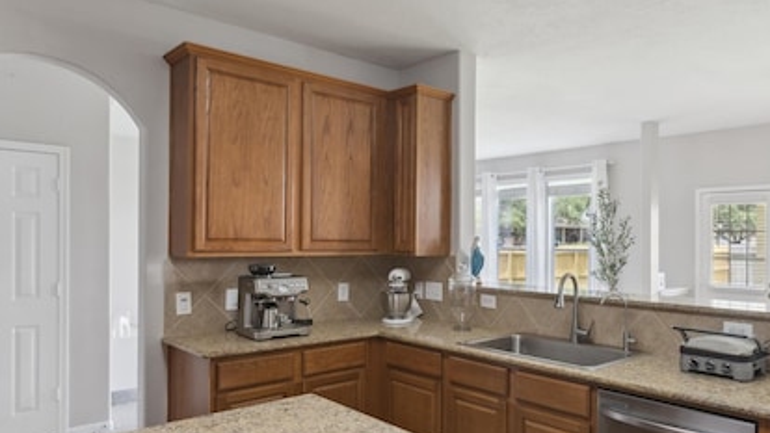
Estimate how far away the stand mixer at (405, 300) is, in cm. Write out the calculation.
Edges: (405, 268), (400, 326)
Real span ≈ 37.7 cm
Apparent span = √((405 - 400)² + (326 - 268)²) = 58 px
Focal length ≈ 570 px
Depth = focal length × real span / apparent span = 570 × 37.7 / 58 = 370.5 cm
